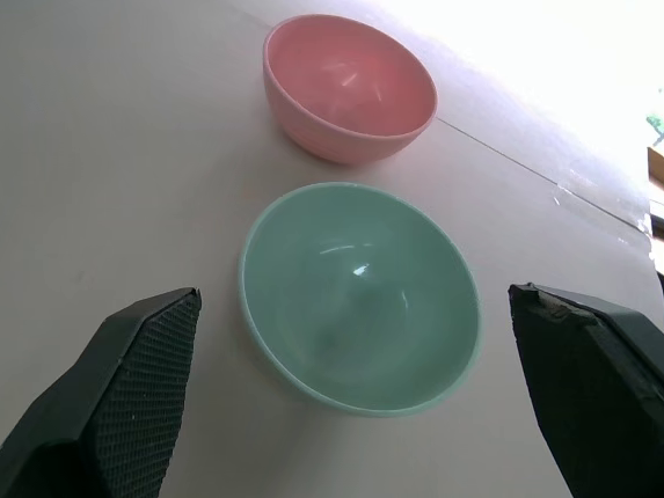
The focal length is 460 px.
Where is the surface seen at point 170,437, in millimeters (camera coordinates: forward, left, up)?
(83, 30, -35)

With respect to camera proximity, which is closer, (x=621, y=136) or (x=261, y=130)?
(x=261, y=130)

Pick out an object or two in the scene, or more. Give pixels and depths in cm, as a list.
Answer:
- pink bowl [349, 86]: 36.6 cm
- green bowl [357, 298]: 26.3 cm

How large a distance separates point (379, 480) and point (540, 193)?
310 millimetres

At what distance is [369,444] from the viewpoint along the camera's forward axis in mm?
229

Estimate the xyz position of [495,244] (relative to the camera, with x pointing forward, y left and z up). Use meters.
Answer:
(0.360, -0.127, 0.003)

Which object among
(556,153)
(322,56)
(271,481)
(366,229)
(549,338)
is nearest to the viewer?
(549,338)

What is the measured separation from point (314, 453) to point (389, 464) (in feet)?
0.13

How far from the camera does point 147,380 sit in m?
0.07

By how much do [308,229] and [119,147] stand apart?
0.14 m

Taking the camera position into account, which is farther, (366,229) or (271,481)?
(366,229)

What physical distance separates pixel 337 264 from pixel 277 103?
11.3cm

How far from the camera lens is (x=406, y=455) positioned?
9.09 inches

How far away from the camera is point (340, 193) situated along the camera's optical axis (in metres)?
0.26

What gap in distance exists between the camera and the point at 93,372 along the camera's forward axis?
6.4 cm

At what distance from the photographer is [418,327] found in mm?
250

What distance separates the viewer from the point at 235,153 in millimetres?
309

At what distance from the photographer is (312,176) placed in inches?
12.56
